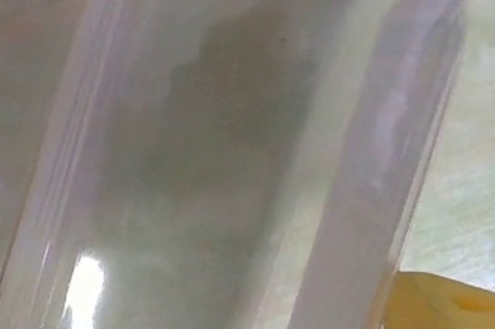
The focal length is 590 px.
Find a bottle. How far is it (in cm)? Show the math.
Position in the image: (262, 59)
Opposite edges: (75, 41), (431, 147)
Span in the image = sqrt((431 - 75)**2 + (147 - 41)**2) = 371 px
Physical span ~ 8.8 cm
Distance = focal length * physical span / span in the image = 590 * 8.8 / 371 = 14.0 cm
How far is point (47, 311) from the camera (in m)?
0.141
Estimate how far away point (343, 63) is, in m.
0.140
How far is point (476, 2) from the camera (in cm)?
13.9
